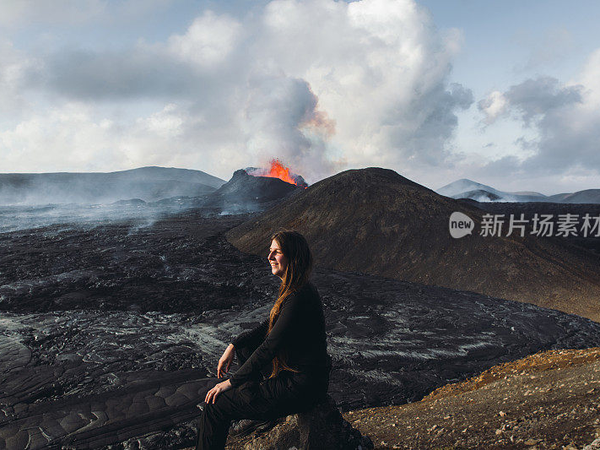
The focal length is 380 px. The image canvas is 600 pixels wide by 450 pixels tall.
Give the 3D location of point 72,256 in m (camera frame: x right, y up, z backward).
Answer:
(-10.44, -1.43, -17.37)

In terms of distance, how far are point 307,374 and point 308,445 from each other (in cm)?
66

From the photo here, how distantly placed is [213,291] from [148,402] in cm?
685

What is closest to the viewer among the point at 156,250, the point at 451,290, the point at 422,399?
the point at 422,399

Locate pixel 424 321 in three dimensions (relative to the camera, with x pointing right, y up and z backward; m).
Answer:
(3.35, -2.58, -10.20)

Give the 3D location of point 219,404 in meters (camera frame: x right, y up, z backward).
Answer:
(-0.49, -1.11, -2.33)

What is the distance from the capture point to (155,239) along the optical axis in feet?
72.5

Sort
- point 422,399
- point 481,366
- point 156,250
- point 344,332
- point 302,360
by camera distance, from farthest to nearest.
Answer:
point 156,250 → point 344,332 → point 481,366 → point 422,399 → point 302,360

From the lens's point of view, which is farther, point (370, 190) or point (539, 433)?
point (370, 190)

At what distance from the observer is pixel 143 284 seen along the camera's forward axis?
12.9m

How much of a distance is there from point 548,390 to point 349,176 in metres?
19.0

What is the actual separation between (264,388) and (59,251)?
20.1 metres

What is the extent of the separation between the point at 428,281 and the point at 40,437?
12862 mm

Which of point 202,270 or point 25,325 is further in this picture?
point 202,270

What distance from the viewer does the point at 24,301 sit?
1075 cm

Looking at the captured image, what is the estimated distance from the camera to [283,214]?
22138 millimetres

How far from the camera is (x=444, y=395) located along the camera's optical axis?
6.04m

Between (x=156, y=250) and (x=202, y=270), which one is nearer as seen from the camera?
(x=202, y=270)

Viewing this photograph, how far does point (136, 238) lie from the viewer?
2255 cm

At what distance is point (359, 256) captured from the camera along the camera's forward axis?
16.9 meters

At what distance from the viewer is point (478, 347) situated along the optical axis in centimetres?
858

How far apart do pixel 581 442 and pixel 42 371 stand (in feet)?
24.6

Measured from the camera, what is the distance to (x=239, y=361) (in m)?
2.72
